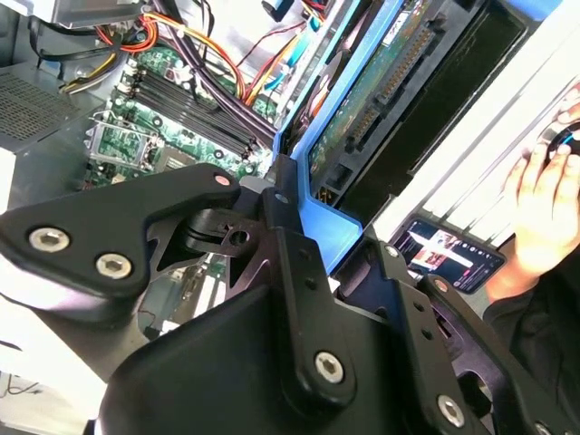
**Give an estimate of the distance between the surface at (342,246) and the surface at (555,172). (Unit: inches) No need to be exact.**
My estimate is 15 in.

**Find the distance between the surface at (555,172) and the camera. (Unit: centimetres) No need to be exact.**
The camera is 39 cm from the surface at (555,172).

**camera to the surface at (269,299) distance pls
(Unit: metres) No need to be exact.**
It's roughly 0.08 m from the lens.

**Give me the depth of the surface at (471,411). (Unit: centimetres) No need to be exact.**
Around 7 cm.

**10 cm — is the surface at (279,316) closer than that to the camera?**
yes

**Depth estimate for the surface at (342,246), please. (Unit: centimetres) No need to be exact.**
I'd say 13 cm.

